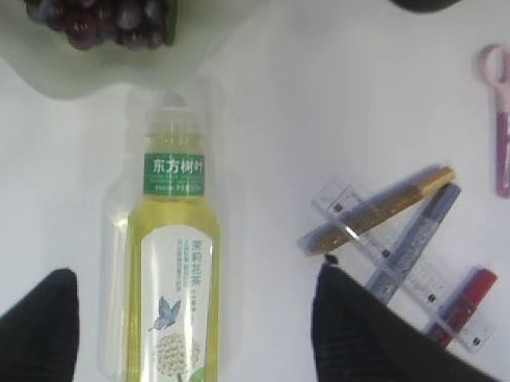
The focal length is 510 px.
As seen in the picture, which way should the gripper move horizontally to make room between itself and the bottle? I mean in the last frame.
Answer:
right
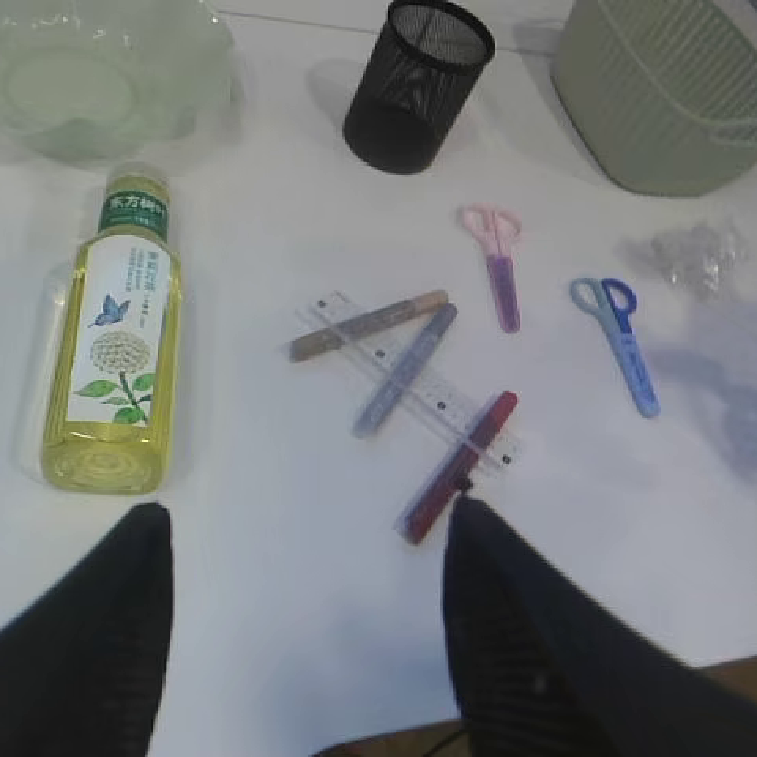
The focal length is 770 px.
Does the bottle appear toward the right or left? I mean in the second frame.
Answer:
left
